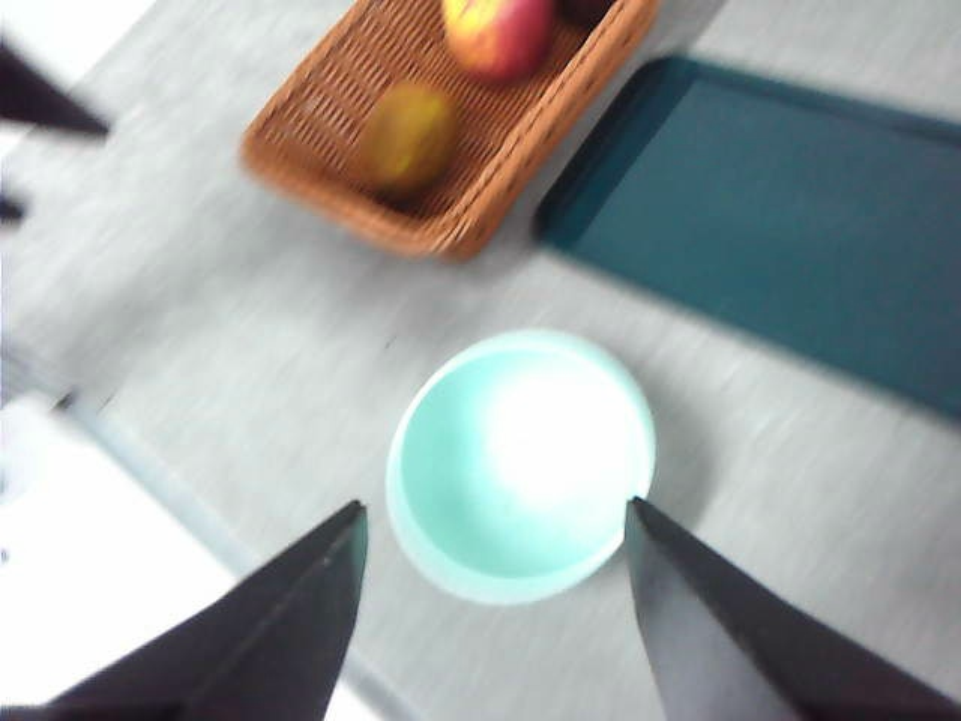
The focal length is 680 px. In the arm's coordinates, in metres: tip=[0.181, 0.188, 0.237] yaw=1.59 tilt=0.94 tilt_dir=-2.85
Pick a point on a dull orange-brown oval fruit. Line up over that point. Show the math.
Dull orange-brown oval fruit: at (407, 137)
Spot straight below the gripper: (662, 656)
Offset right in the image ≈ -0.109 m
Offset up in the image ≈ 0.289 m
Image right, in the arm's axes = (cos(yaw), sin(yaw)) = (cos(1.59), sin(1.59)) = (-0.019, 1.000)
Image up, in the arm's axes = (-sin(yaw), cos(yaw)) = (-1.000, -0.019)
Move = offset right × image right + offset up × image up = -0.109 × (-0.019, 1.000) + 0.289 × (-1.000, -0.019) = (-0.287, -0.114) m
New position = tip + move = (0.181, 0.188) + (-0.287, -0.114) = (-0.106, 0.074) m
Length of the move = √((-0.287)² + (-0.114)²) = 0.309 m
Already lined up (within 0.02 m)? 0.309 ≥ 0.02, so no
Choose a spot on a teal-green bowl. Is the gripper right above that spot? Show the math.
Teal-green bowl: at (521, 464)
Spot straight below the gripper: (662, 656)
Offset right in the image ≈ -0.061 m
Offset up in the image ≈ 0.094 m
Image right, in the arm's axes = (cos(yaw), sin(yaw)) = (cos(1.59), sin(1.59)) = (-0.019, 1.000)
Image up, in the arm's axes = (-sin(yaw), cos(yaw)) = (-1.000, -0.019)
Move = offset right × image right + offset up × image up = -0.061 × (-0.019, 1.000) + 0.094 × (-1.000, -0.019) = (-0.093, -0.063) m
New position = tip + move = (0.181, 0.188) + (-0.093, -0.063) = (0.088, 0.125) m
Length of the move = √((-0.093)² + (-0.063)²) = 0.112 m
Lined up (within 0.02 m)? 0.112 ≥ 0.02, so no
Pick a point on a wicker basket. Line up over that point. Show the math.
Wicker basket: at (452, 126)
Spot straight below the gripper: (662, 656)
Offset right in the image ≈ -0.087 m
Offset up in the image ≈ 0.308 m
Image right, in the arm's axes = (cos(yaw), sin(yaw)) = (cos(1.59), sin(1.59)) = (-0.019, 1.000)
Image up, in the arm's axes = (-sin(yaw), cos(yaw)) = (-1.000, -0.019)
Move = offset right × image right + offset up × image up = -0.087 × (-0.019, 1.000) + 0.308 × (-1.000, -0.019) = (-0.306, -0.093) m
New position = tip + move = (0.181, 0.188) + (-0.306, -0.093) = (-0.125, 0.095) m
Length of the move = √((-0.306)² + (-0.093)²) = 0.320 m
Already lined up (within 0.02 m)? 0.320 ≥ 0.02, so no
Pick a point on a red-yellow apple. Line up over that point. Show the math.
Red-yellow apple: at (499, 29)
Spot straight below the gripper: (662, 656)
Offset right in the image ≈ -0.045 m
Offset up in the image ≈ 0.343 m
Image right, in the arm's axes = (cos(yaw), sin(yaw)) = (cos(1.59), sin(1.59)) = (-0.019, 1.000)
Image up, in the arm's axes = (-sin(yaw), cos(yaw)) = (-1.000, -0.019)
Move = offset right × image right + offset up × image up = -0.045 × (-0.019, 1.000) + 0.343 × (-1.000, -0.019) = (-0.342, -0.052) m
New position = tip + move = (0.181, 0.188) + (-0.342, -0.052) = (-0.161, 0.136) m
Length of the move = √((-0.342)² + (-0.052)²) = 0.346 m
Already lined up (within 0.02 m)? 0.346 ≥ 0.02, so no
